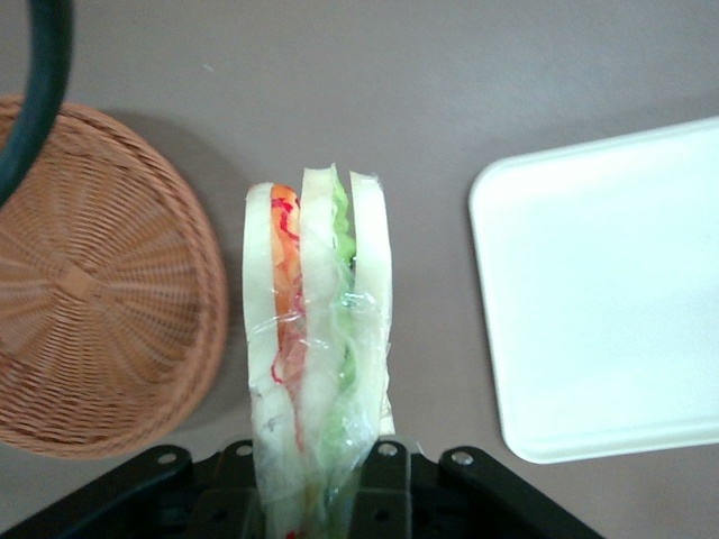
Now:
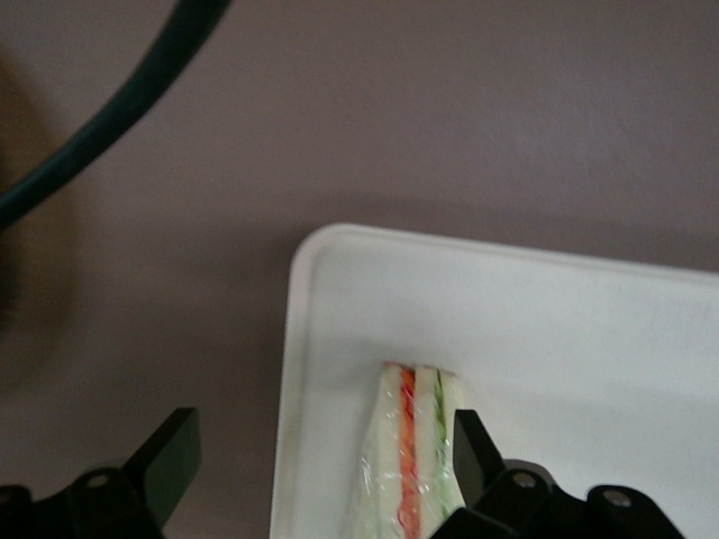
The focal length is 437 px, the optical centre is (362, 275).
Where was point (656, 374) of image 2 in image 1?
out of view
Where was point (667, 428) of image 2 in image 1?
out of view
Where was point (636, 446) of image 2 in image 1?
out of view
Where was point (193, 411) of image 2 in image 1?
on the gripper
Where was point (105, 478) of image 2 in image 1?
on the gripper
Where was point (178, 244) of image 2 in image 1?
hidden
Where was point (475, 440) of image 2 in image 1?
on the gripper
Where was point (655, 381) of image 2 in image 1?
out of view
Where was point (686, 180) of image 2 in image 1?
out of view
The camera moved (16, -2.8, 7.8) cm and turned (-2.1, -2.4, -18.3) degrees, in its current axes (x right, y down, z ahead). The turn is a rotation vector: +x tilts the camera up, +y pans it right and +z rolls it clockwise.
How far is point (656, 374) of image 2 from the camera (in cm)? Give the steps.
Same point in image 1: out of view, so can't triangulate
Estimated depth ~ 24.6 cm
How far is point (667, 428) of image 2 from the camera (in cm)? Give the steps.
Same point in image 1: out of view, so can't triangulate
Estimated depth ~ 25.0 cm
